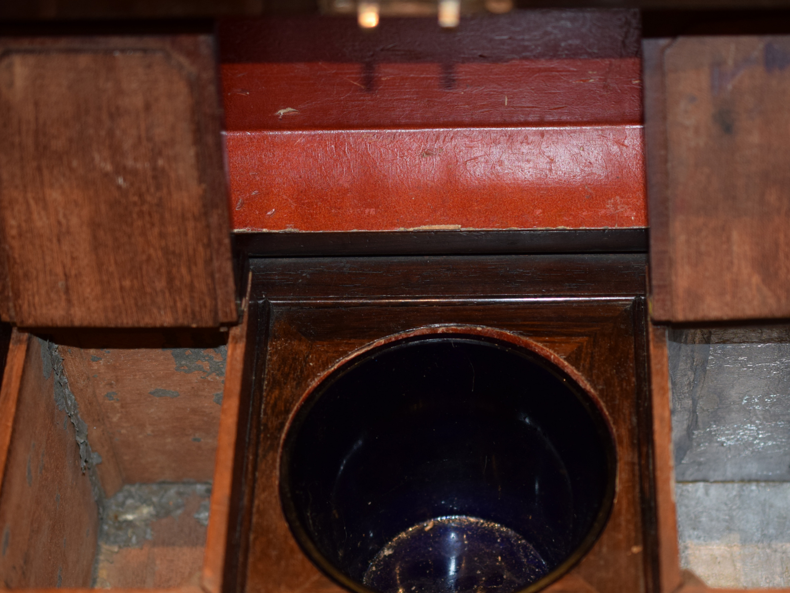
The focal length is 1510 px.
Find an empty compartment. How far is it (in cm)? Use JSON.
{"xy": [448, 472], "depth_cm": 57.7}
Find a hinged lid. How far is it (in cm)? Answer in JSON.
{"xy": [102, 178], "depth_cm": 46.6}
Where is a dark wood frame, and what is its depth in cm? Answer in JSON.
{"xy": [452, 306], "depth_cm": 51.5}
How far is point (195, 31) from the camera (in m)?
0.45
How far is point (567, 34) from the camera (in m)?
0.49
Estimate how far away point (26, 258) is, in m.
0.47
